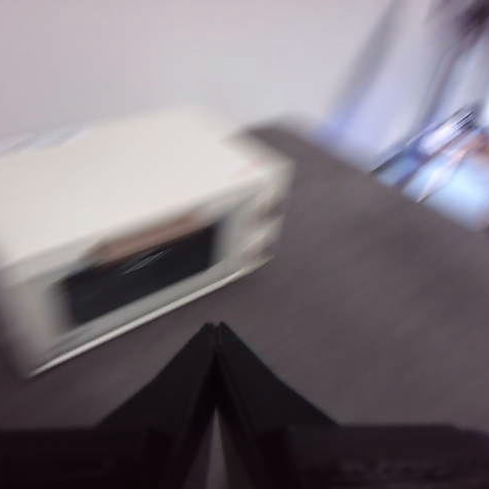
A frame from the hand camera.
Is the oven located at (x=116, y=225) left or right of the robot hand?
I'm going with left.
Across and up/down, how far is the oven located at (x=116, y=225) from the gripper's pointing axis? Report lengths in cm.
Go 10.1cm to the left and 7.7cm down.
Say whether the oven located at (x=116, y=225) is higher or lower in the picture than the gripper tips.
The oven located at (x=116, y=225) is higher in the picture.
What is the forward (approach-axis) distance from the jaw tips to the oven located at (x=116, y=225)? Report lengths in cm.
Roughly 34.7cm ahead of the tips.
